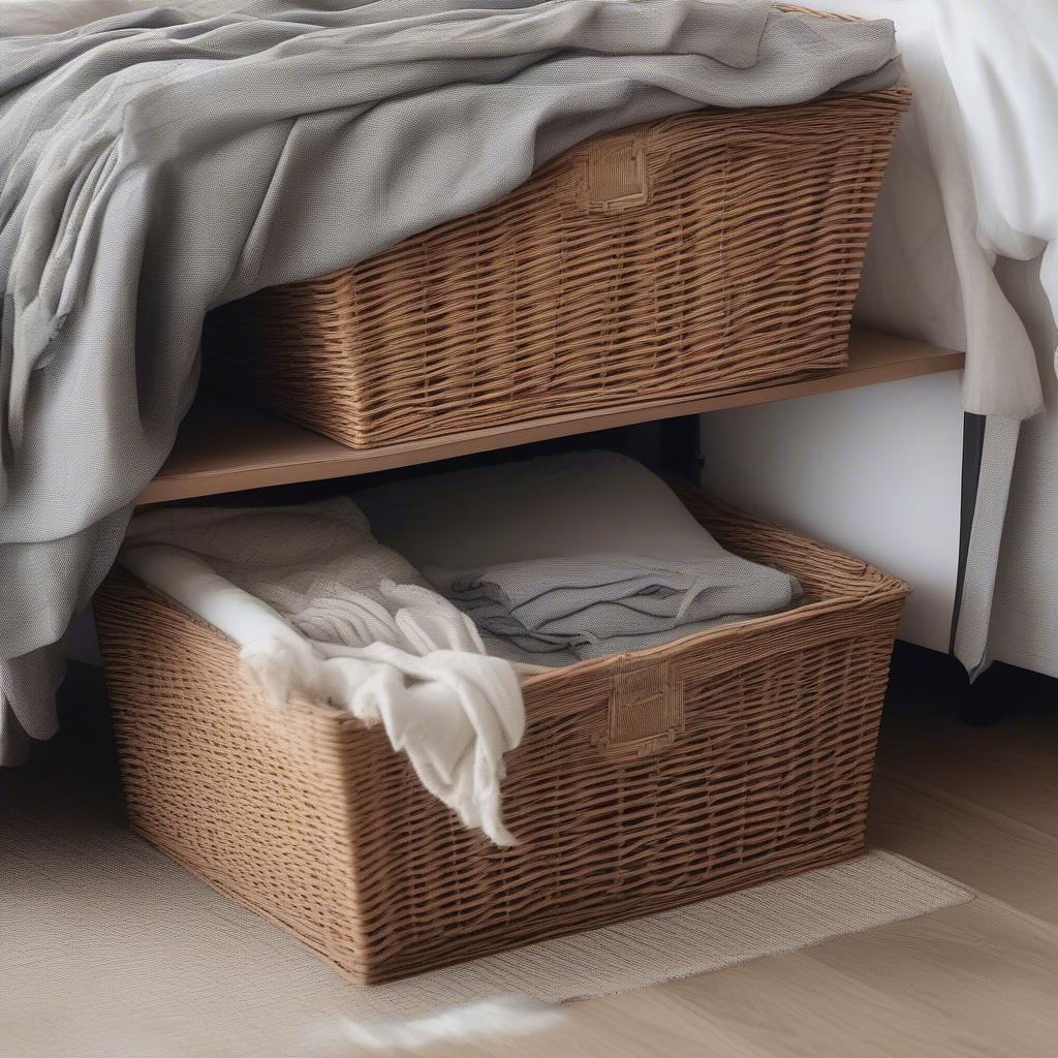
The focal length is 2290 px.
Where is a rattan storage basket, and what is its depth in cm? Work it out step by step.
Location: (572, 782)
Edge pixels: (134, 813), (877, 732)
Size in pixels = sqrt((877 - 134)^2 + (813 - 732)^2) = 747 px
Real size ≈ 50.1 cm
Distance = focal length * real size / size in pixels = 2290 * 50.1 / 747 = 153.6 cm
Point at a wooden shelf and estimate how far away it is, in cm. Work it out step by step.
Location: (311, 456)
Edge pixels: (146, 488), (959, 361)
Size in pixels = sqrt((959 - 146)^2 + (488 - 361)^2) = 823 px
Real size ≈ 55.9 cm
Distance = focal length * real size / size in pixels = 2290 * 55.9 / 823 = 155.5 cm
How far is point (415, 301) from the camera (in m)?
1.492
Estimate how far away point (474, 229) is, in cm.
149.1
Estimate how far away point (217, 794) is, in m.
1.560
